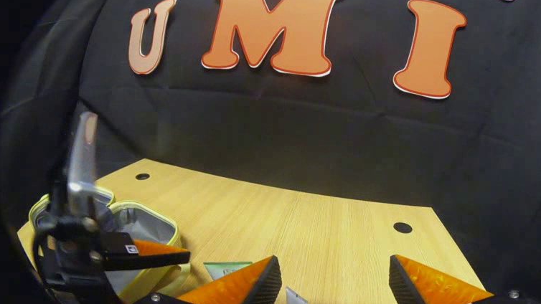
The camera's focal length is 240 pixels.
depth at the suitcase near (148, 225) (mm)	443
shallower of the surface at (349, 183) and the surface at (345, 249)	surface at (345, 249)
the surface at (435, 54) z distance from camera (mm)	398
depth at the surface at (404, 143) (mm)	515
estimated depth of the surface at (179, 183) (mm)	693
